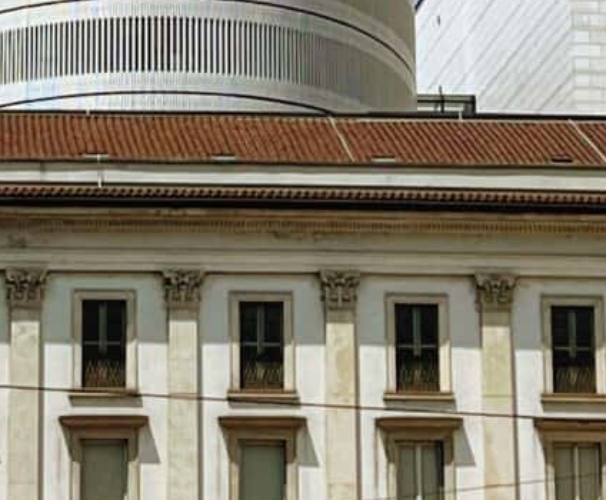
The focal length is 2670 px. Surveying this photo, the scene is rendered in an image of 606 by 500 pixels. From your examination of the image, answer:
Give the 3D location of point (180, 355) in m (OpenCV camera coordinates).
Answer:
(-3.09, 2.65, 67.53)

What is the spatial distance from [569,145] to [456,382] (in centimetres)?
1015

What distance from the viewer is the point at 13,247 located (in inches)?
2671

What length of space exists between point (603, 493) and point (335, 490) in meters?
6.89

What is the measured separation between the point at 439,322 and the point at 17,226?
11.1 meters

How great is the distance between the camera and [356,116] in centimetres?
7829

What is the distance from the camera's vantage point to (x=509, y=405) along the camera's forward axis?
223ft

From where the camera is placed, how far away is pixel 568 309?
69.2 metres

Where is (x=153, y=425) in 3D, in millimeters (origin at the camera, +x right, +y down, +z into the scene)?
(-3739, 4379, 67033)

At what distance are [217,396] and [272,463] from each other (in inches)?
85.9

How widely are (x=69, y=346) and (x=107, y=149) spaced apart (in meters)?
8.00

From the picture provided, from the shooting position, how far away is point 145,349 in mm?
67580

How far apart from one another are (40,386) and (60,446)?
1.58 m

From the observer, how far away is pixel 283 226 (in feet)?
225

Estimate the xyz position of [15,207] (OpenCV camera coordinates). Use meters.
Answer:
(-7.30, -1.07, 67.61)

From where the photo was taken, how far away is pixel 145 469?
219ft

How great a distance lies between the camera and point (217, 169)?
69026 millimetres

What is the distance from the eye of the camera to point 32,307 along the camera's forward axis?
6753 centimetres
